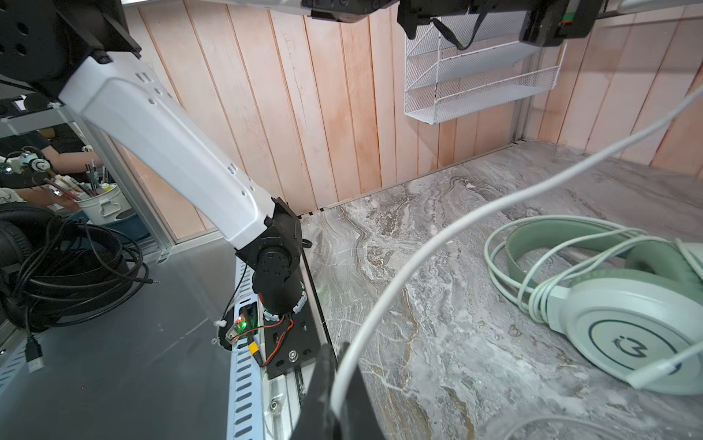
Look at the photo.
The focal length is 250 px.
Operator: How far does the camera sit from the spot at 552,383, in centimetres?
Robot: 24.4
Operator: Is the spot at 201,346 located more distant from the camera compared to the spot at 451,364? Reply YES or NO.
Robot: YES
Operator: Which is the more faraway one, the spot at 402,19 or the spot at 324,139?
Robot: spot at 324,139
